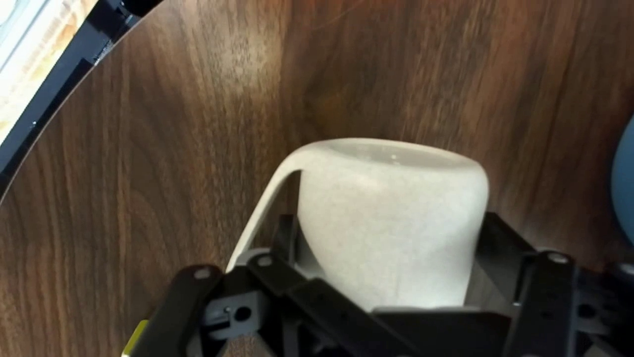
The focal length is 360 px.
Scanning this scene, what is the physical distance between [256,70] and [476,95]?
0.116m

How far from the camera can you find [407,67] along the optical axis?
18.7 centimetres

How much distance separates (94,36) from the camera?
1.577ft

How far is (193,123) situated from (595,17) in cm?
21.2

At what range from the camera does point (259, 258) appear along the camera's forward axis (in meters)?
0.117

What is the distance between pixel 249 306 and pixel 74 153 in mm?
142

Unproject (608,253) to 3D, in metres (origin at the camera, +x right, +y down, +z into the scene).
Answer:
(0.179, 0.045, 0.225)

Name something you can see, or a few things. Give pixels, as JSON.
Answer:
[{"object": "handle", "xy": [266, 206]}]

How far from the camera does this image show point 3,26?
366 millimetres

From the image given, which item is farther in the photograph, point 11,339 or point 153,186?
point 11,339

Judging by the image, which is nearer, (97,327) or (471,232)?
(471,232)

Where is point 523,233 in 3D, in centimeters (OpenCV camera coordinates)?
(12.3, 3.1, 21.8)

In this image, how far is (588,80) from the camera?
193mm

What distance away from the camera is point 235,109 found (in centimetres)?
18.9

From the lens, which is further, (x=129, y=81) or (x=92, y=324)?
(x=92, y=324)

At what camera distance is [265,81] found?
18.5 centimetres

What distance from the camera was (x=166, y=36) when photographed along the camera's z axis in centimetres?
17.7

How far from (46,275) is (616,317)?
0.269 m
